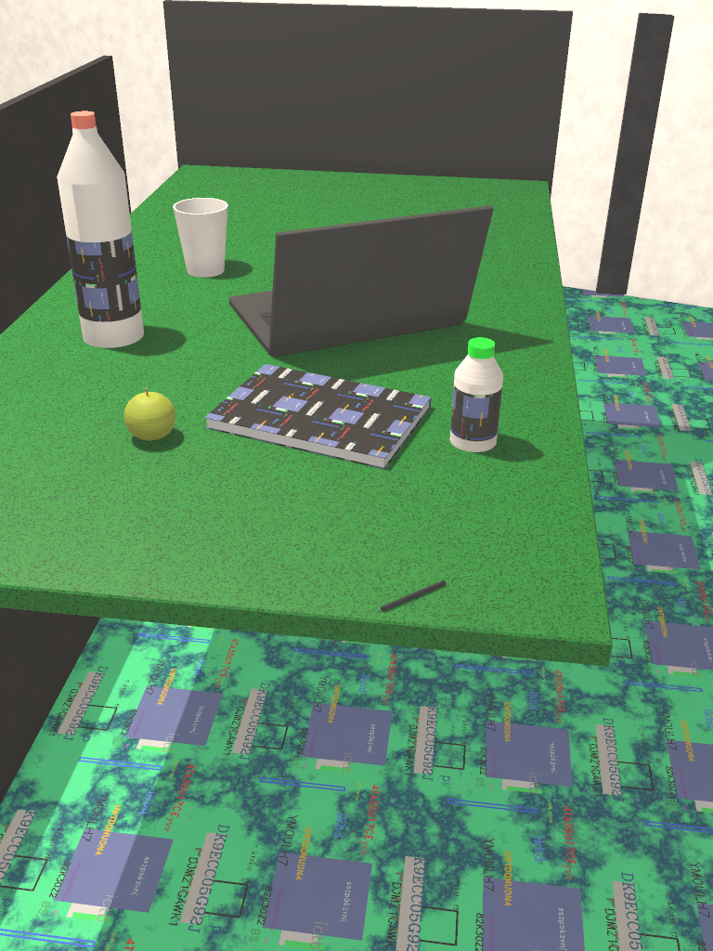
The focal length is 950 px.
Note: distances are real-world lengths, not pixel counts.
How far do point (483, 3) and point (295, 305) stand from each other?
2933 mm

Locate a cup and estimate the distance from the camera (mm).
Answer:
[202,234], 1542 mm

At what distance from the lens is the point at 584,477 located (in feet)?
3.542

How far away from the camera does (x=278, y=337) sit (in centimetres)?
131.4

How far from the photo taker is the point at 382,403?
119.2 centimetres

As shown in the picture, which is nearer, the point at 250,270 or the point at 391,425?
the point at 391,425

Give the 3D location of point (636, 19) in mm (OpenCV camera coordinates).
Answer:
(1037, -1690, 3507)

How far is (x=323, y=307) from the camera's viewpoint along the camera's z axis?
4.284 feet

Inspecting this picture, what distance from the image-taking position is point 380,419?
1.158 meters

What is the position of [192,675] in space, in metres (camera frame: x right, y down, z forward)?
(-0.368, 0.450, 2.128)

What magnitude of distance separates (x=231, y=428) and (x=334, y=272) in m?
0.273

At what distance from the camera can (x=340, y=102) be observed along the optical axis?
206.3cm

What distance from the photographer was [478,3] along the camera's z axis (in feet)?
12.070

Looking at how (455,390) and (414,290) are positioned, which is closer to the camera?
(455,390)

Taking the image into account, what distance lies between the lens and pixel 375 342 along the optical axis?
138.1 cm

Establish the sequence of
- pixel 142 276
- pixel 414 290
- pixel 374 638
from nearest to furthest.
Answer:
pixel 374 638 < pixel 414 290 < pixel 142 276

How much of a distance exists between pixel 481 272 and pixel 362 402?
1.769 ft

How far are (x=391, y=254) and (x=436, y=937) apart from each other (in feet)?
3.740

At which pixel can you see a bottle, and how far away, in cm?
(476,398), 108.6 cm
